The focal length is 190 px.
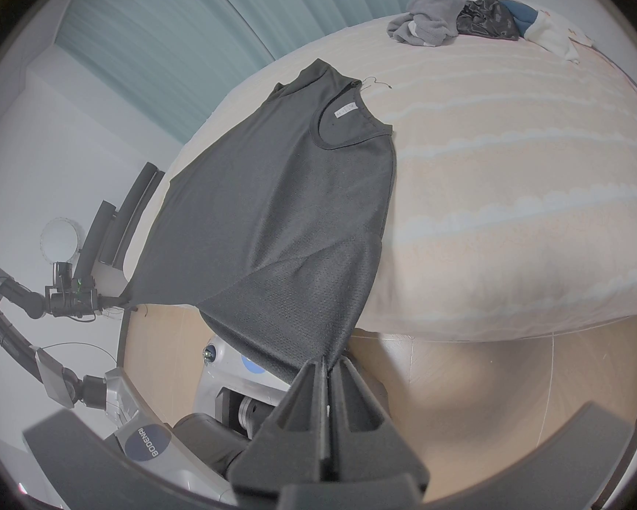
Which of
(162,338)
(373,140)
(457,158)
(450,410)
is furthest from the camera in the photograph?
(162,338)

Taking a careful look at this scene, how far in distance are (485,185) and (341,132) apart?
16.0cm

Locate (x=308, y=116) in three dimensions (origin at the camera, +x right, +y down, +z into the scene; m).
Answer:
(-0.016, -0.206, 0.247)

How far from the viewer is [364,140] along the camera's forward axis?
6.99 inches

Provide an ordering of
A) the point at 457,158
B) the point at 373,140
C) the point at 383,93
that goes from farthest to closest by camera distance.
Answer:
the point at 383,93 → the point at 373,140 → the point at 457,158

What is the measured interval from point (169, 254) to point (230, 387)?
32.0cm

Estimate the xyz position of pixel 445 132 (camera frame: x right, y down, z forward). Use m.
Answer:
(0.122, -0.119, 0.144)

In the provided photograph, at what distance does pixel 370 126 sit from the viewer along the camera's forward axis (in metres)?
0.184

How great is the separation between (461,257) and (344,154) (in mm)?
149

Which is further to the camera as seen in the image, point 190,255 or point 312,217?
point 190,255

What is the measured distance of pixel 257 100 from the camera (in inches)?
18.50

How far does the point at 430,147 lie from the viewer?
146 millimetres

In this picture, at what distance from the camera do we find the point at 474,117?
134 mm

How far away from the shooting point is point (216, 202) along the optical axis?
294mm

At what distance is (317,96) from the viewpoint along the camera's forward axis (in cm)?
26.2

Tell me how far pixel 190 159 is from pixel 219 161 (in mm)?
343

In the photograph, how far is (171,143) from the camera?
1.812 m

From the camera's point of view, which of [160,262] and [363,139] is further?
[160,262]

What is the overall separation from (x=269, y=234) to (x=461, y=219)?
0.178 m

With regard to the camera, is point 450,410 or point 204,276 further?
point 450,410

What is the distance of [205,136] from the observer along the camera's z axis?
0.613m

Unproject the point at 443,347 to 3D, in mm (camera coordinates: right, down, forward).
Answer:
(322, 236, 406)

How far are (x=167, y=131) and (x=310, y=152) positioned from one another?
109.61 inches
